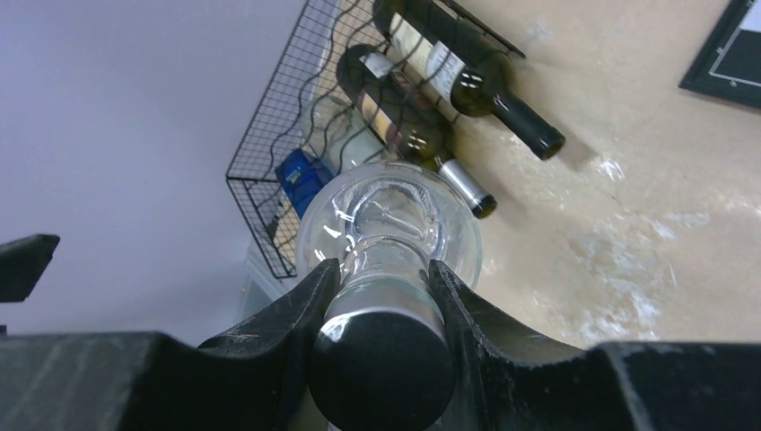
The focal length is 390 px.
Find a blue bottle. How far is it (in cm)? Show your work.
Pixel: (302, 174)
Endpoints: (286, 194), (320, 161)
Size in the image = sqrt((320 - 286)^2 + (194 - 161)^2) = 47 px
Physical size ≈ 7.4 cm
Distance from the camera = focal length * physical size / size in the image = 390 * 7.4 / 47 = 61.4 cm
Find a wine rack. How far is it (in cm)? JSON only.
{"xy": [334, 24], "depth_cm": 64.7}
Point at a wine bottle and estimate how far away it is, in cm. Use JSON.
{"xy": [345, 144], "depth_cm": 57.1}
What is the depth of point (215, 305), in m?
0.813
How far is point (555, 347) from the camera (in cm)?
8.2
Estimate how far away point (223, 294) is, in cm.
81.6
